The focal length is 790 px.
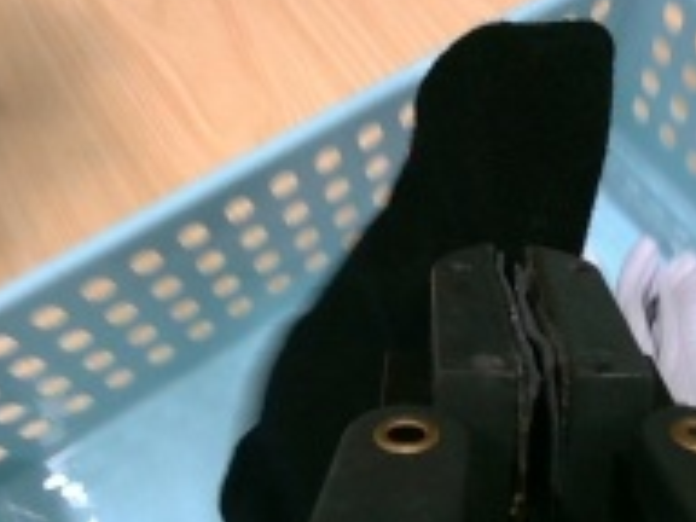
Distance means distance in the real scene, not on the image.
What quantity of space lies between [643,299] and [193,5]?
0.26 metres

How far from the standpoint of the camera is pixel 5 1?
0.40 meters

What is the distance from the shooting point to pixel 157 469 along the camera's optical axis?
0.899 feet

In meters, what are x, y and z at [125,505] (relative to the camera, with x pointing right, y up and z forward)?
(-0.072, -0.081, 0.271)

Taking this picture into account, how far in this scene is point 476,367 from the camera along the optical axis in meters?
0.08

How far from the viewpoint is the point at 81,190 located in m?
0.34

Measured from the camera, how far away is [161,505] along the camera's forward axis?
0.27 meters

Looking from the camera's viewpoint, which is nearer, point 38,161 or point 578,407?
point 578,407

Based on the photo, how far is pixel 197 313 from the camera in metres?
0.26

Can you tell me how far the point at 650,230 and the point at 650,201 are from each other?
12 millimetres

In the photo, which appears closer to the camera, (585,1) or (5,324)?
(5,324)

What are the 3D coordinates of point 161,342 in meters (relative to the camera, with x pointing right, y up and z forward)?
(-0.059, -0.026, 0.265)

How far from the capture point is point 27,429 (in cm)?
26.3

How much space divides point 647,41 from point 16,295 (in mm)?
213

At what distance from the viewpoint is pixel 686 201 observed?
0.934 feet

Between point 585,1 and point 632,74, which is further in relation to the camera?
point 632,74

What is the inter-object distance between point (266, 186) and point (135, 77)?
0.524ft
